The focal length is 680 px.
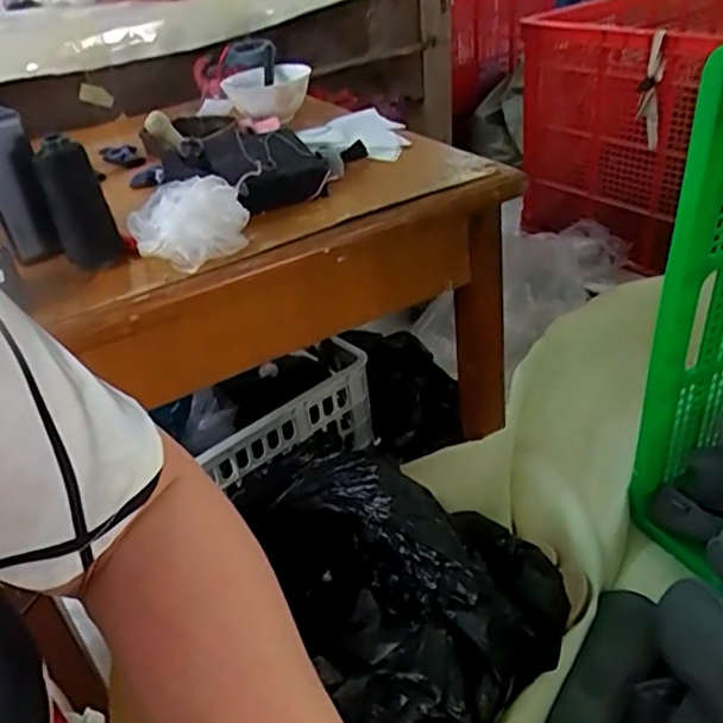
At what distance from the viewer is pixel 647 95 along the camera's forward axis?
4.776 ft

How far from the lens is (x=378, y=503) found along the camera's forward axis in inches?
26.72

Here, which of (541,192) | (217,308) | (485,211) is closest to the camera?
(217,308)

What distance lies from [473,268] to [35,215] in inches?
17.39

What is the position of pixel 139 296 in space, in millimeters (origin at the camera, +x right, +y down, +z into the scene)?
(-186, -54, 568)

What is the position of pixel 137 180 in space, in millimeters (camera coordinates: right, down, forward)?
(-259, -209, 782)

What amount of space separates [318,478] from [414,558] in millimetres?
140

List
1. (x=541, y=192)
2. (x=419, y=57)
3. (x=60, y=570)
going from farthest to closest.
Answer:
1. (x=541, y=192)
2. (x=419, y=57)
3. (x=60, y=570)

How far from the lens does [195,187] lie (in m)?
0.590

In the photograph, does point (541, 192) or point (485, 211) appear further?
point (541, 192)

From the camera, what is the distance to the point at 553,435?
4.110 feet

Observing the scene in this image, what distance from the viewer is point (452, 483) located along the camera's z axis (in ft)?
2.864

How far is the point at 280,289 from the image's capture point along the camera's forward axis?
61.1 centimetres

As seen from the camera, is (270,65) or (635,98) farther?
(635,98)

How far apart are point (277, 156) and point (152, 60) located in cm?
55.5

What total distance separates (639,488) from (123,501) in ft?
2.854

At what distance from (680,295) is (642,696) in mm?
450

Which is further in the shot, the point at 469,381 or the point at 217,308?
the point at 469,381

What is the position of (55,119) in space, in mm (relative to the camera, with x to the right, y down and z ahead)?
(-472, -373, 1045)

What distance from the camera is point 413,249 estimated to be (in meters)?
0.665

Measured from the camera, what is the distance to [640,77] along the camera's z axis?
4.832 ft

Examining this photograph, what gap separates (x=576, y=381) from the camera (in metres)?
1.251
